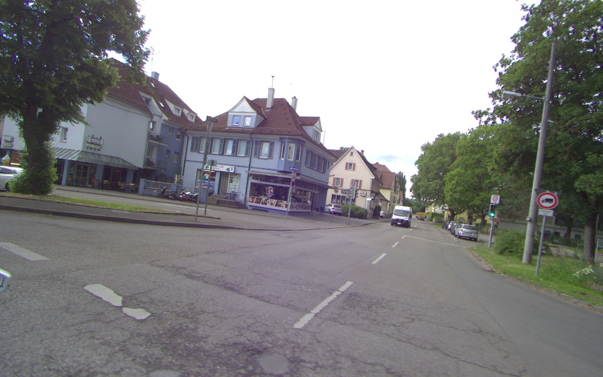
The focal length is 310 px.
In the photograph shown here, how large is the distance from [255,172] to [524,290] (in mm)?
24583

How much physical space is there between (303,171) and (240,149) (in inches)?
268

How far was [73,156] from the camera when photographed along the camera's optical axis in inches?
1140

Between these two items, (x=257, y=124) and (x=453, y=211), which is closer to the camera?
(x=257, y=124)

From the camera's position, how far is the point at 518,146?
59.4 ft

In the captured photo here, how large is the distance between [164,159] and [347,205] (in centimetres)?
2537

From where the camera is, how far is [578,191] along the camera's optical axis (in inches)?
721

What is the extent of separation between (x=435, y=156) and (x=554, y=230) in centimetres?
3207

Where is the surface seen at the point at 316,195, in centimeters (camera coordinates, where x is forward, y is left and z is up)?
(3529, -150, 10)

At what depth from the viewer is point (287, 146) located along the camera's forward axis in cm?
2879

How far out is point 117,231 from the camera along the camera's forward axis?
8745mm

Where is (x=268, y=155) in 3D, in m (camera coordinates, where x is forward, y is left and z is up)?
(29.87, 3.27, 3.88)

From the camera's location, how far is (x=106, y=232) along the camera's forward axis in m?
8.26

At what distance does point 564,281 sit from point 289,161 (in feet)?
70.8

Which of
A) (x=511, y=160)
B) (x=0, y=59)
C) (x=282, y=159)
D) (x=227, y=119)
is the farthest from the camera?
(x=227, y=119)

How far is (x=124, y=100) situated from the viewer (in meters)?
32.2

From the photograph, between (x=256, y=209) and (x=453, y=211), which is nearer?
(x=256, y=209)

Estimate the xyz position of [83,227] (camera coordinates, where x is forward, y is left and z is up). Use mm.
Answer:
(8610, 6104, -830)

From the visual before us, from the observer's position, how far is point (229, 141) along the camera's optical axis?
32.0 metres

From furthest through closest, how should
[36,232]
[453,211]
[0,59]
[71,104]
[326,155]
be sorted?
[453,211] → [326,155] → [71,104] → [0,59] → [36,232]

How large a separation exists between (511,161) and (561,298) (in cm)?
1333

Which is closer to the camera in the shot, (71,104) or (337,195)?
(71,104)

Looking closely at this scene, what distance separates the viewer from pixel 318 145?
1306 inches
